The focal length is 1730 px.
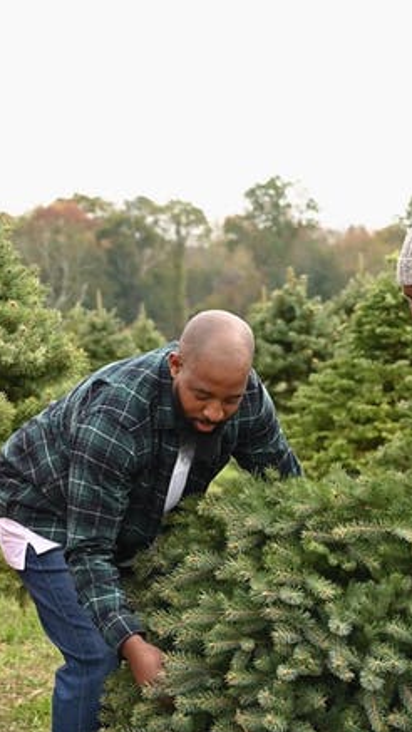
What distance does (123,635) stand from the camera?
4935mm

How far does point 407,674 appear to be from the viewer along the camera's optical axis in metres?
4.58

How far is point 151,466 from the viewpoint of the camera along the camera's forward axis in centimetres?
506

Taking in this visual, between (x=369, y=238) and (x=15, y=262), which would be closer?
(x=15, y=262)

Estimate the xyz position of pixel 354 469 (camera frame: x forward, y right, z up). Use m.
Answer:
(13.26, 1.13, -0.79)

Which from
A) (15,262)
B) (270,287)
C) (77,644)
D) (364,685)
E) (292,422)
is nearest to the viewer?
(364,685)

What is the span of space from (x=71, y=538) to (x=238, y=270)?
146 ft

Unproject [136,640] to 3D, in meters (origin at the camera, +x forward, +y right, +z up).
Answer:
(4.89, -0.19, -0.77)

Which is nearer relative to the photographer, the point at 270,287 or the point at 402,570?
the point at 402,570

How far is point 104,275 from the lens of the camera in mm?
49515

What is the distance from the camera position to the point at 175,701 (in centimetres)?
479

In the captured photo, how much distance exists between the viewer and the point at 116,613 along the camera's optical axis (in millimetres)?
4942

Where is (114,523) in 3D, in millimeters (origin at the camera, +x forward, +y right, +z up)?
(5021, -263, -453)

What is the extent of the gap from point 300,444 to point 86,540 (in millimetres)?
9858

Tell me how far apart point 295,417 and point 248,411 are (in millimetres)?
10057

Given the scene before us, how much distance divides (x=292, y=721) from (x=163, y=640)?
1.75ft

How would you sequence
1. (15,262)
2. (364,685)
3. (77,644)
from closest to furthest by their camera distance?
(364,685)
(77,644)
(15,262)

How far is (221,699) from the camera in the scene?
15.4 ft

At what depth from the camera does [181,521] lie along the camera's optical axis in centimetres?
513

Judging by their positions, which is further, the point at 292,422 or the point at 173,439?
the point at 292,422

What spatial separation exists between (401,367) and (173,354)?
9.07 m

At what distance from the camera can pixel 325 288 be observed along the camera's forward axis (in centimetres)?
4664

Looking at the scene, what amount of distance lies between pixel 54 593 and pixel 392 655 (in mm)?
1252
